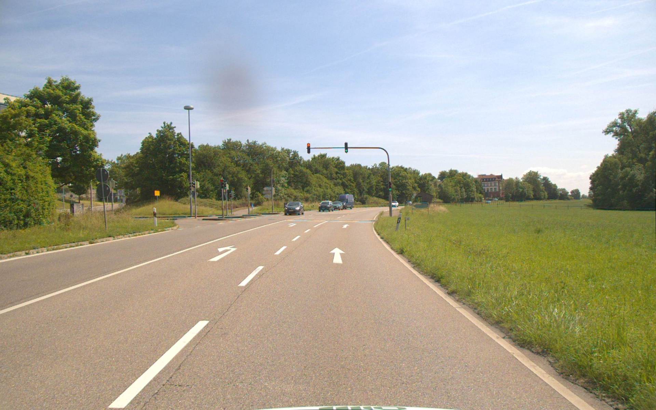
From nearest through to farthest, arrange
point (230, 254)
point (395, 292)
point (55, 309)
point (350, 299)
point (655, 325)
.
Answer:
point (655, 325) → point (55, 309) → point (350, 299) → point (395, 292) → point (230, 254)

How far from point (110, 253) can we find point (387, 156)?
112 ft

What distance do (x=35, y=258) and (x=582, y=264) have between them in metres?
13.9

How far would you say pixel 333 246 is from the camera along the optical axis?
19.4m

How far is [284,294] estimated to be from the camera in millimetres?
9297

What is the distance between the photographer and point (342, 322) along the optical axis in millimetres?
7204

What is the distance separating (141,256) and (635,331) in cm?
1311

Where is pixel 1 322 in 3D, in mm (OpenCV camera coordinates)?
(-4150, 1439, 6896)

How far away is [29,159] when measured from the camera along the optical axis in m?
29.9

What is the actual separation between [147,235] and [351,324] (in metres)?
19.7

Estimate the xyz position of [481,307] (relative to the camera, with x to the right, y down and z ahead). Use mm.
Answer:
(2190, 1488, 8147)

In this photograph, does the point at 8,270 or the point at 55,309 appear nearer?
the point at 55,309

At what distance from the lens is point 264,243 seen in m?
20.7

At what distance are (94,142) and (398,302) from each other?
3382 cm

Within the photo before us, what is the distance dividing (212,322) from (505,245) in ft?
42.4

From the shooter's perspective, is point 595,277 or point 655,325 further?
point 595,277

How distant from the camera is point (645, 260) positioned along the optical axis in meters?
12.3

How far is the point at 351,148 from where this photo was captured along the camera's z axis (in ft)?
160

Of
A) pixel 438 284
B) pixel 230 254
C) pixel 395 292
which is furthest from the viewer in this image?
pixel 230 254

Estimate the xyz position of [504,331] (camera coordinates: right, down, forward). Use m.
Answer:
(2.09, 1.52, 6.75)

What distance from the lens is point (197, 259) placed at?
47.8 ft

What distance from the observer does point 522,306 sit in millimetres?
6872

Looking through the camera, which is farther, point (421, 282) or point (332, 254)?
point (332, 254)
